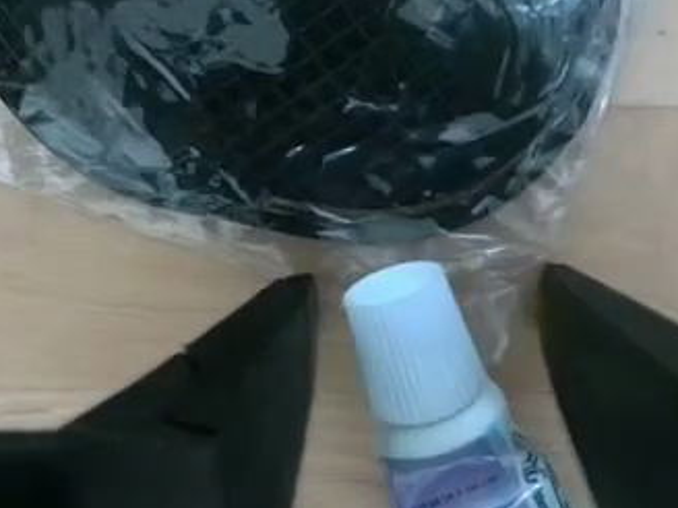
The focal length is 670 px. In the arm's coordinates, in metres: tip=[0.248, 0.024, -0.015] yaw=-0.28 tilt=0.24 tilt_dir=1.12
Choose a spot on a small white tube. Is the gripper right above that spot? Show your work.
Small white tube: pixel (422, 393)
Spot straight below the gripper: (423, 288)
Error right in the picture: about -0.003 m
Error up in the picture: about -0.008 m
Picture right, in the arm's axes = (cos(yaw), sin(yaw)) = (cos(-0.28), sin(-0.28)) = (0.961, -0.276)
Picture up, in the arm's axes = (-sin(yaw), cos(yaw)) = (0.276, 0.961)
Move = error right * picture right + error up * picture up = -0.003 * (0.961, -0.276) + (-0.008) * (0.276, 0.961) = (-0.005, -0.007) m
Target = tip + move = (0.248, 0.024) + (-0.005, -0.007) = (0.243, 0.017) m
Distance to move = sqrt((-0.005)^2 + (-0.007)^2) = 0.009 m
Lined up (within 0.02 m)? 0.009 < 0.02, so yes
